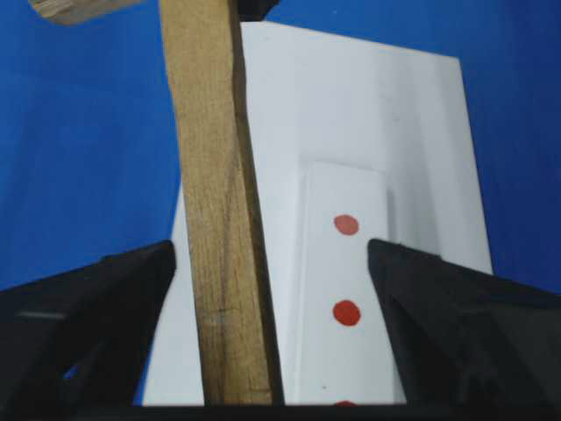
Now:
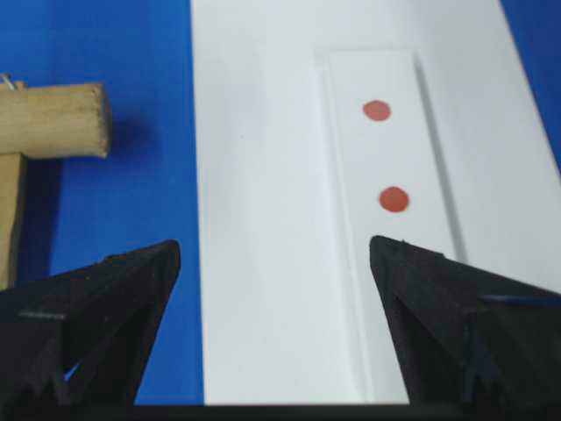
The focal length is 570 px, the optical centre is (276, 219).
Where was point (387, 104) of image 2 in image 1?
[355, 221]
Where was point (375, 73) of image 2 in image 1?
[351, 189]
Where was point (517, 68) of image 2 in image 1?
[478, 208]
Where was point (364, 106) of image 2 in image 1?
[335, 218]
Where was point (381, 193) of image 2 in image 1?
[336, 304]
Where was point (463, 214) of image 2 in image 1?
hidden
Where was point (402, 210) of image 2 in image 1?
[352, 324]
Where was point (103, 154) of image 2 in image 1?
hidden
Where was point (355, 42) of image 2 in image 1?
[338, 153]
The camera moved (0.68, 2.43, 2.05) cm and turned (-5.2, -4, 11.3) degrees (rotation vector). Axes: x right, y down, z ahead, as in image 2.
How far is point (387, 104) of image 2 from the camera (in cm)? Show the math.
In image 1: (355, 221)
Lens distortion: small
Corrected for the turn = (355, 221) rotated by (5.2, 4, -11.3) degrees = (390, 149)
Disparity in y = 149 - 104 = 45 px
Pixels from centre = 149 - 219 = -70 px
Depth = (focal length * move down - pixels from centre * move ahead) / disparity = (570 * 2.43 - (-70) * 2.05) / 45 = (1385.1 - (-143.5)) / 45 = 1528.6 / 45 = 34.0 cm
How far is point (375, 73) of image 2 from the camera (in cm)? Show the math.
In image 1: (351, 189)
Lens distortion: small
Corrected for the turn = (351, 189) rotated by (5.2, 4, -11.3) degrees = (380, 118)
Disparity in y = 118 - 73 = 45 px
Pixels from centre = 118 - 219 = -101 px
Depth = (focal length * move down - pixels from centre * move ahead) / disparity = (570 * 2.43 - (-101) * 2.05) / 45 = (1385.1 - (-207.05)) / 45 = 1592.15 / 45 = 35.4 cm
